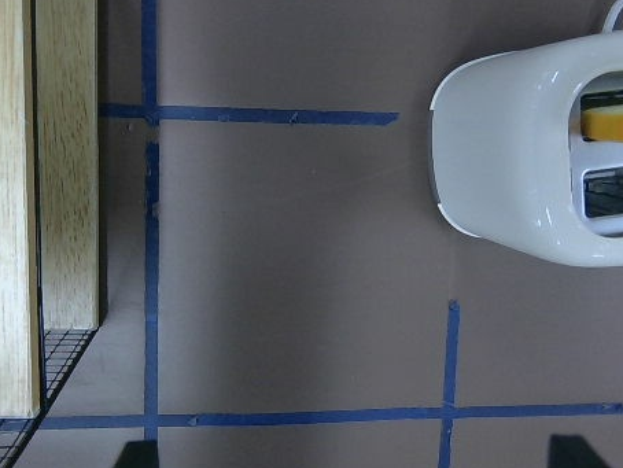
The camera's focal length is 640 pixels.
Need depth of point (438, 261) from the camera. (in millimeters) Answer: About 515 millimeters.
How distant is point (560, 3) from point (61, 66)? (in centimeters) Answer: approx 36.4 centimeters
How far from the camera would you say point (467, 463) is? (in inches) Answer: Estimated at 22.0 inches.
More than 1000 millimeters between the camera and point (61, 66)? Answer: no
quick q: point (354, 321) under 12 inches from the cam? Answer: no
